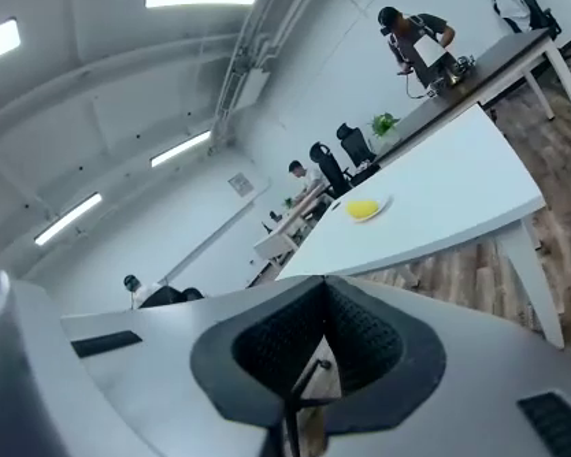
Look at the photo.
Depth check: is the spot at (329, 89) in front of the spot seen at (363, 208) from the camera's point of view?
no

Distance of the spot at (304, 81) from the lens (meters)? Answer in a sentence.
The camera is 3.10 m from the spot at (304, 81).

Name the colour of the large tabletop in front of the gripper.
The tabletop is white.

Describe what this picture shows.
A tilted wide-angle view from a gripper with dark fingers shows a white table holding a yellow object on a dish, with people working at desks in a bright room behind it.

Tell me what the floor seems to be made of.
The floor seems to be made of wood or wood-look planks.

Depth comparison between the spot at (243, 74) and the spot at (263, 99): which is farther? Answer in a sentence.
The spot at (263, 99) is the farther one.

